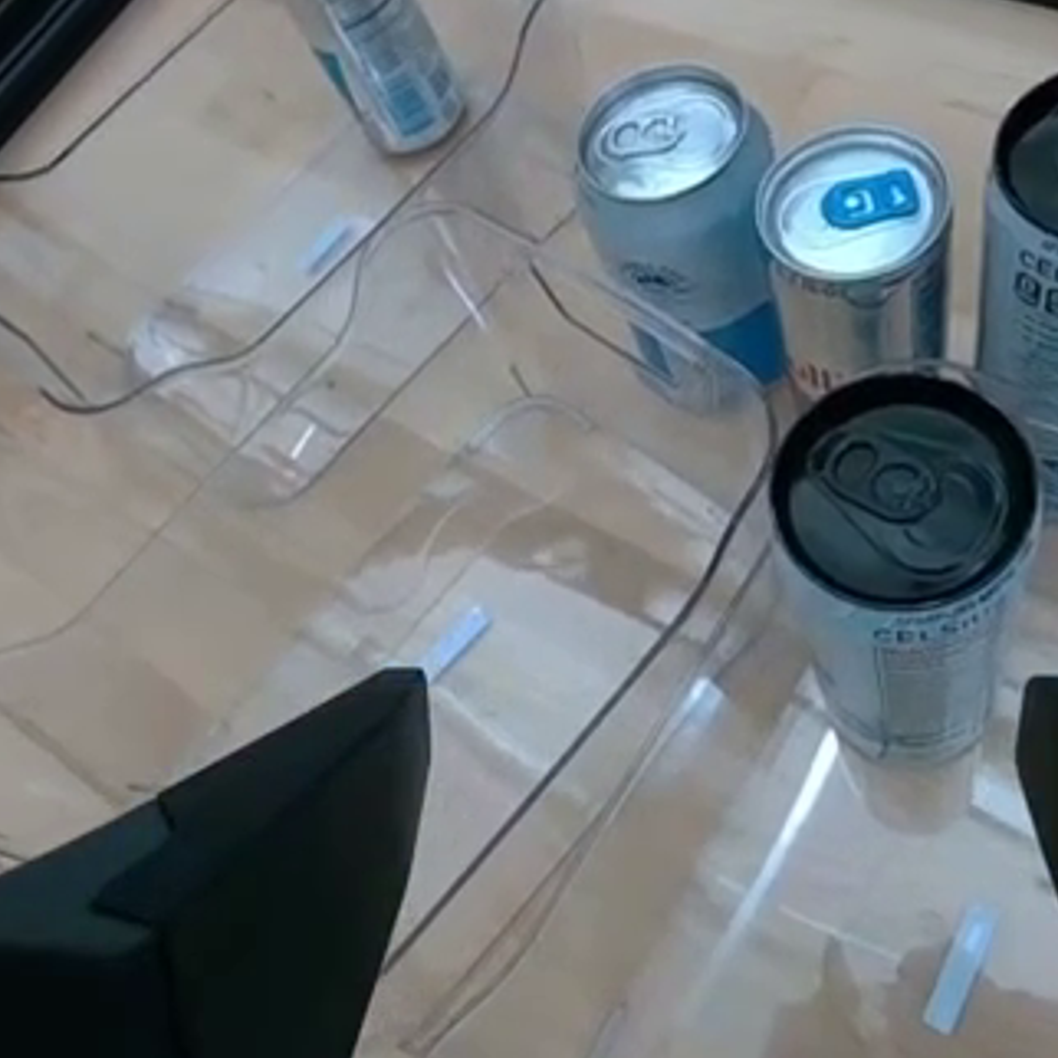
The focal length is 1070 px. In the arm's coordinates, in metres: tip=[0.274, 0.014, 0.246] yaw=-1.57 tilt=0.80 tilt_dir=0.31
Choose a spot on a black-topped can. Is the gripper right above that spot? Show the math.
Black-topped can: pixel (905, 481)
Spot straight below the gripper: (904, 881)
Error right in the picture ≈ 0.017 m
Error up in the picture ≈ 0.070 m
Picture right, in the arm's axes = (cos(yaw), sin(yaw)) = (cos(-1.57), sin(-1.57)) = (0.001, -1.000)
Picture up, in the arm's axes = (-sin(yaw), cos(yaw)) = (1.000, 0.001)
Move = error right * picture right + error up * picture up = 0.017 * (0.001, -1.000) + 0.070 * (1.000, 0.001) = (0.070, -0.017) m
Target = tip + move = (0.274, 0.014) + (0.070, -0.017) = (0.344, -0.003) m
Distance to move = sqrt(0.070^2 + (-0.017)^2) = 0.072 m
Lined up (within 0.02 m)? 0.072 >= 0.02, so no
